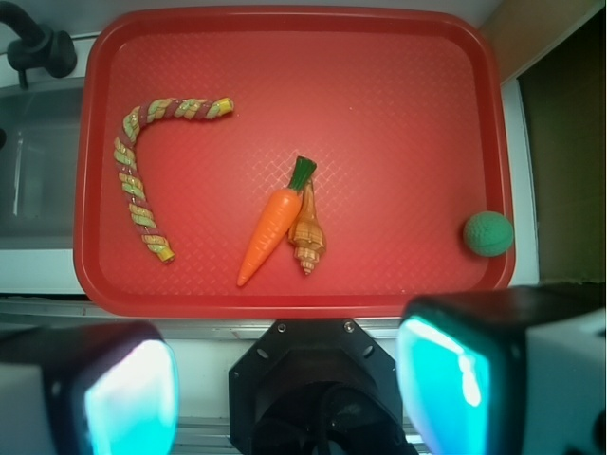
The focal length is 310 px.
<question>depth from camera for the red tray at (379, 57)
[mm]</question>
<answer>309 mm.</answer>
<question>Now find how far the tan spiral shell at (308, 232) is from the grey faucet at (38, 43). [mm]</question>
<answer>314 mm.</answer>
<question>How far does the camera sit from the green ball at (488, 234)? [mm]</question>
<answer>261 mm.</answer>
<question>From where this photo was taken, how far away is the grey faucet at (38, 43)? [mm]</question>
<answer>268 mm.</answer>
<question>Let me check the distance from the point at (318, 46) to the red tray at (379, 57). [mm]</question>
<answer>64 mm.</answer>
